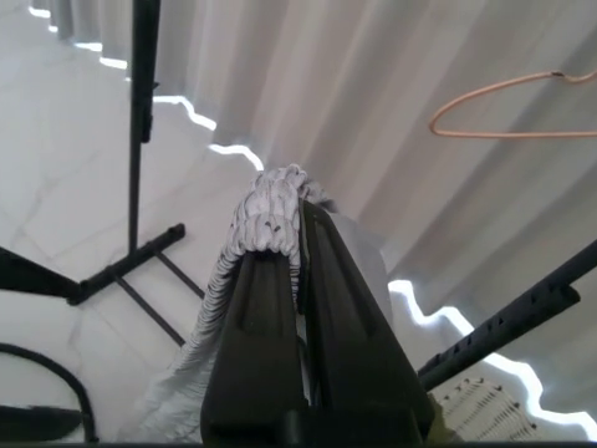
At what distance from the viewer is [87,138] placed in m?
1.418

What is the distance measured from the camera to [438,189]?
4.024 feet

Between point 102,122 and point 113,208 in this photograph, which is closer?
point 113,208

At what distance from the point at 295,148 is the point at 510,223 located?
717 millimetres

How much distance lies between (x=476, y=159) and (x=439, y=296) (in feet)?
1.536

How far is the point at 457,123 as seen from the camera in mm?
1119

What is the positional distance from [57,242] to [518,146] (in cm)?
127.9

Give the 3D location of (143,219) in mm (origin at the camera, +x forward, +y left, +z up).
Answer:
(1271, 506, 15)

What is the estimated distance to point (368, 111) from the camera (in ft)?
4.083

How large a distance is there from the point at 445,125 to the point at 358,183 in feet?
1.127

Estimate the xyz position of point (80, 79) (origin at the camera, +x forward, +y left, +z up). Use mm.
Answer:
(1622, 931, 621)

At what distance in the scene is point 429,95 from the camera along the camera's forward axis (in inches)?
44.07

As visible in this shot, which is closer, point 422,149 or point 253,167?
point 422,149

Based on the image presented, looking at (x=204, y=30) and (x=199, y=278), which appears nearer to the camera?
(x=199, y=278)

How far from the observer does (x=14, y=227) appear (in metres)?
1.090

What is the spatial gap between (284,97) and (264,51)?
0.167m

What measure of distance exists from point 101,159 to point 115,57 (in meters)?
0.631

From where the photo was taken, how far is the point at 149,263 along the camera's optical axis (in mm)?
1166

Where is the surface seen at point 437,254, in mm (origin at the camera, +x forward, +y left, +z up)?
(1327, -437, -97)

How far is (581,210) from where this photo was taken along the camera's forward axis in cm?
105.8

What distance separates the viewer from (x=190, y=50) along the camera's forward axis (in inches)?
60.14
